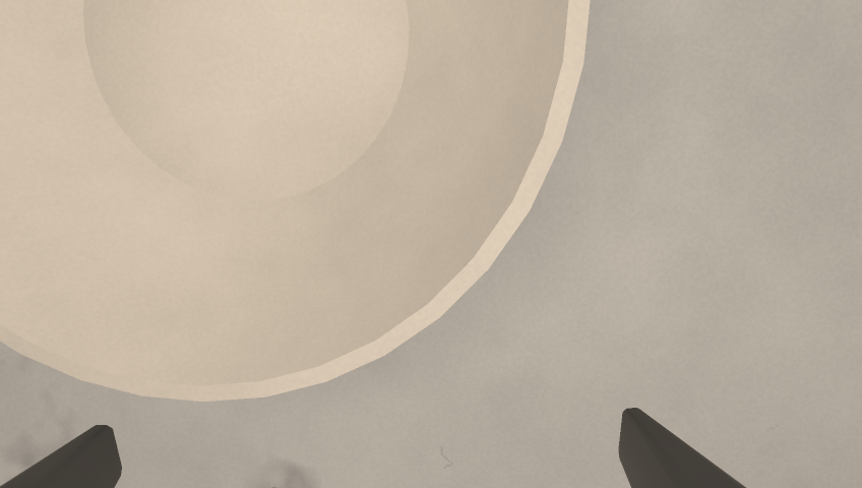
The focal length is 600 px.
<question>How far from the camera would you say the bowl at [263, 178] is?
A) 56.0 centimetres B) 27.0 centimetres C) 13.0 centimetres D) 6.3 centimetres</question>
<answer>C</answer>
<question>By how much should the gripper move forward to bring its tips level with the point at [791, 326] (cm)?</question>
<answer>2.0 centimetres</answer>
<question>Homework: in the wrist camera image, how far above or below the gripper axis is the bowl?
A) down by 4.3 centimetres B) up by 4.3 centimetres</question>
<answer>B</answer>
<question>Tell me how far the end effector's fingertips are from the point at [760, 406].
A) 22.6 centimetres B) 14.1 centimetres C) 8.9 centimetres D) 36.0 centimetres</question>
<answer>C</answer>
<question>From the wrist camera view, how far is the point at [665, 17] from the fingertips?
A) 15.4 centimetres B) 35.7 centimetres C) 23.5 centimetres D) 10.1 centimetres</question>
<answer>D</answer>
